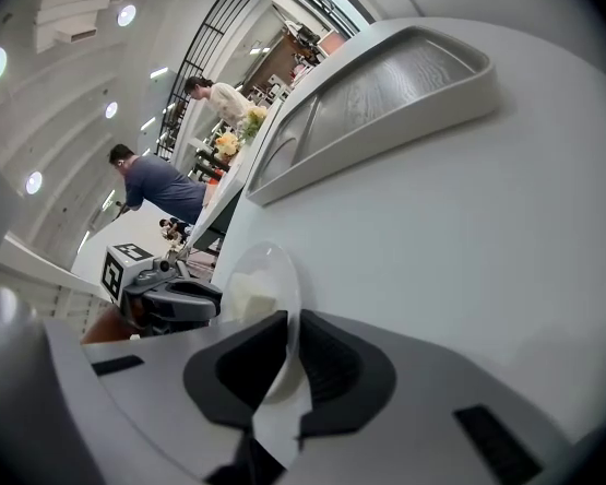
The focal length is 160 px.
the point at (x=382, y=290) camera distance	83 millimeters
camera range to the point at (x=270, y=290)	146 millimeters
measured depth of the point at (x=393, y=278)	80 millimeters
camera-to-point at (x=336, y=158) distance	125 millimeters
distant one of the point at (x=384, y=92), the point at (x=392, y=323)	The point at (x=384, y=92)
Distance (the point at (x=393, y=278), the point at (x=270, y=290))	104 millimeters
depth of the point at (x=282, y=229)	181 millimeters
the point at (x=336, y=158)–the point at (x=384, y=92) distance	90 millimeters
